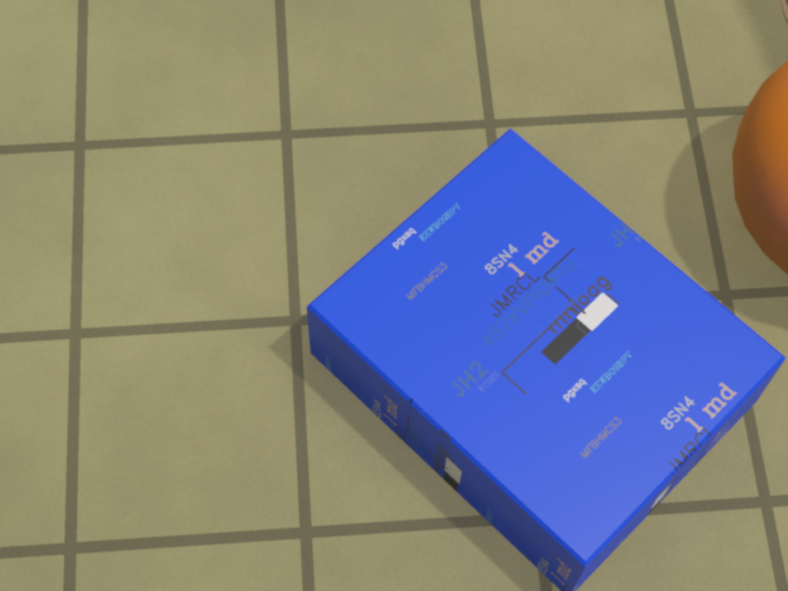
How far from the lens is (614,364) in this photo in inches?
12.76

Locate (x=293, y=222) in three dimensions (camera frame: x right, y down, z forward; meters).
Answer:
(-0.026, -0.019, 0.371)

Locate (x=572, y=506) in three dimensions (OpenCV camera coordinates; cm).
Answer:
(3.9, 4.6, 30.9)

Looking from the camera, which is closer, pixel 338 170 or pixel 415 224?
pixel 415 224

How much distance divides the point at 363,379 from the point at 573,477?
0.055 m

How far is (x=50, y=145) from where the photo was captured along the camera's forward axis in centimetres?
38.0

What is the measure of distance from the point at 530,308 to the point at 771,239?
0.198 ft

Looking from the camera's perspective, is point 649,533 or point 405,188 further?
point 405,188

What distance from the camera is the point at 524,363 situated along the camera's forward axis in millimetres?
324

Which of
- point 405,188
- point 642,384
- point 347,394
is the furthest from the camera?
point 405,188

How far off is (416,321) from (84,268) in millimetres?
92

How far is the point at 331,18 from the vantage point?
0.399 m

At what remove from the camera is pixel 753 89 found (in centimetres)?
39.1

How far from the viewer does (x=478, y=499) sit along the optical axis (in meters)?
0.330

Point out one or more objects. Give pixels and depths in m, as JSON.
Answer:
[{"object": "box", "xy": [539, 357], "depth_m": 0.324}]

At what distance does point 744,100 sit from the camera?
0.390m

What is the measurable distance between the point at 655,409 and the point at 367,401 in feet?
0.228

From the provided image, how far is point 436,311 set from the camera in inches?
12.95
